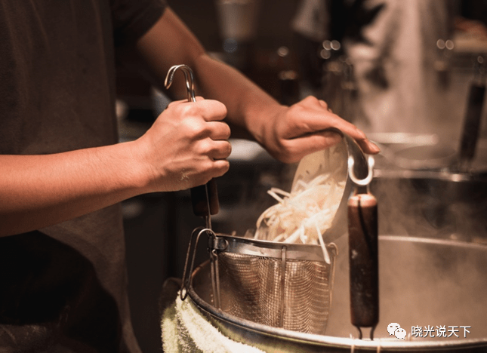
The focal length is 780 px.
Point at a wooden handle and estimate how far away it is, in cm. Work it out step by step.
Location: (363, 260)
Edge pixels: (362, 194), (365, 326)
Apparent span = √((365 - 362)² + (326 - 194)²) = 132 px
True span ≈ 12.8 cm
Depth = focal length · true span / apparent span = 780 · 12.8 / 132 = 75.6 cm
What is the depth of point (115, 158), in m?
0.857
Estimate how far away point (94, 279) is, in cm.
106.2
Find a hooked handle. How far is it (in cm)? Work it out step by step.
Location: (208, 189)
Edge pixels: (179, 65), (208, 215)
Apparent span = √((208 - 179)² + (215 - 65)²) = 153 px
True span ≈ 17.5 cm
Depth = focal length · true span / apparent span = 780 · 17.5 / 153 = 89.2 cm
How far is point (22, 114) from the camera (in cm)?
96.2
